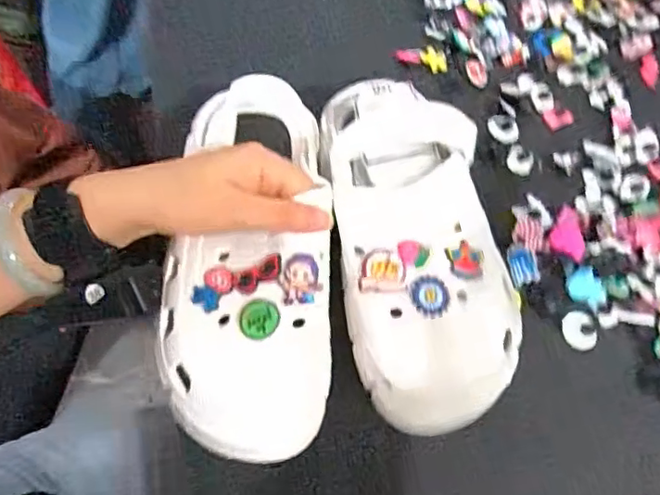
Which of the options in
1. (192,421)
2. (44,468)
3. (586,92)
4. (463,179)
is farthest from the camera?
(586,92)

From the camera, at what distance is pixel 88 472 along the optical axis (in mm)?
504

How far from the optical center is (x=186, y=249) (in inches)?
14.37

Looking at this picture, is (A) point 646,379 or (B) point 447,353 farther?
(A) point 646,379

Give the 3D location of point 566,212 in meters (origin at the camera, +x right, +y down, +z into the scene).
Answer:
(0.199, -0.029, 0.491)

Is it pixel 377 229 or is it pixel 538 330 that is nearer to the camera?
pixel 377 229

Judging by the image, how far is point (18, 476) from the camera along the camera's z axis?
19.52 inches

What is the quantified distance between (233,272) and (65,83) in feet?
2.746

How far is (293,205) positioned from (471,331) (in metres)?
0.133

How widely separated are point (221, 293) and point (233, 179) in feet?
0.231

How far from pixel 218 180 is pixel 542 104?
35.0 centimetres

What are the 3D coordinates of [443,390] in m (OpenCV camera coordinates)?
(0.067, 0.085, 0.346)

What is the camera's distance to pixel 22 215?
0.349m

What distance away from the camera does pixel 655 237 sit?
1.509 ft

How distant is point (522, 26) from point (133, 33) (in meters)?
0.627

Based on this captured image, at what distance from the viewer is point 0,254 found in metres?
0.354

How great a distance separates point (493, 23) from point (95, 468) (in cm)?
56.2

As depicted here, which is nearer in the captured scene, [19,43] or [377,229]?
[377,229]

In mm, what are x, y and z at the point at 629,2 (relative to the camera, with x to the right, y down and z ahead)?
(317, -259, 618)

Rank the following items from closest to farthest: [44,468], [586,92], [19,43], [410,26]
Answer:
[44,468], [586,92], [410,26], [19,43]

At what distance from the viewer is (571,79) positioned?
56.7cm

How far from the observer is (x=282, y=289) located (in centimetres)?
34.8

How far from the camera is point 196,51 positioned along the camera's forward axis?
0.975 metres
